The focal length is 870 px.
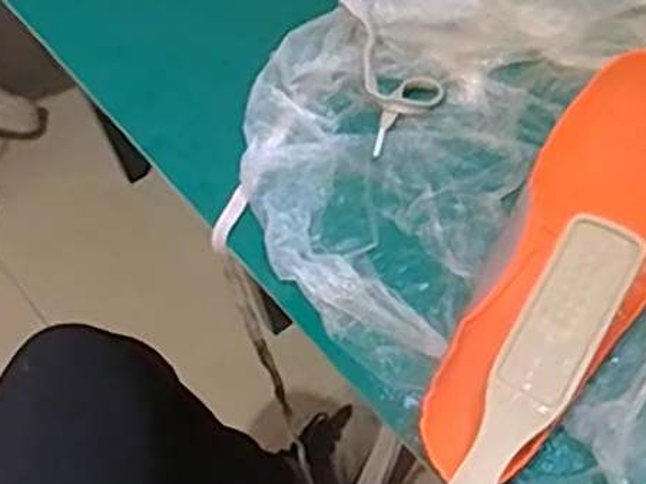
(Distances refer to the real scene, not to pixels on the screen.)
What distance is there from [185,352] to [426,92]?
861mm

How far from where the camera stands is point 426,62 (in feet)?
1.705

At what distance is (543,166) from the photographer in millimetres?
453

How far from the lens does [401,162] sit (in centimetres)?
48.5

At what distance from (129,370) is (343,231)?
0.285 metres

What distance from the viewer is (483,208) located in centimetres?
46.4

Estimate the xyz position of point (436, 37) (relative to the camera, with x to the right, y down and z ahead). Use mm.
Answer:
(68, -122, 519)

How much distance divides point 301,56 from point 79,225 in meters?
0.986

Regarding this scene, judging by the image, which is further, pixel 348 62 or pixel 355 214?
pixel 348 62

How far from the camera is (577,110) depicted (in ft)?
1.517

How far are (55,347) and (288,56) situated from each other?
0.307 m

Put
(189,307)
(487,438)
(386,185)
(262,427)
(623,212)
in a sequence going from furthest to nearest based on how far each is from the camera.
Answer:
(189,307) > (262,427) > (386,185) > (623,212) > (487,438)

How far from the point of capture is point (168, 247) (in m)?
1.380

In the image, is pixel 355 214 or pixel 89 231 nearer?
pixel 355 214

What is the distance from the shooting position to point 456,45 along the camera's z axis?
51.7 centimetres

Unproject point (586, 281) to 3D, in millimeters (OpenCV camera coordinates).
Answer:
(119, 18, 383)

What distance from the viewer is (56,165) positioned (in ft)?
4.712

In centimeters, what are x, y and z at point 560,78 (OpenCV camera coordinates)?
(14.0, -9.7, 50.6)

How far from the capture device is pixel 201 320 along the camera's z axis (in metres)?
1.307

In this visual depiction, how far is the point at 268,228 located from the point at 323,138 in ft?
0.221

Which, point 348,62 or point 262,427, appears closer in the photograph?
point 348,62

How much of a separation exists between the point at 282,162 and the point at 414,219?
0.081 meters

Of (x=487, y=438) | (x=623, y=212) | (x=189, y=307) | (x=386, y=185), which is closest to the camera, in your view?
(x=487, y=438)
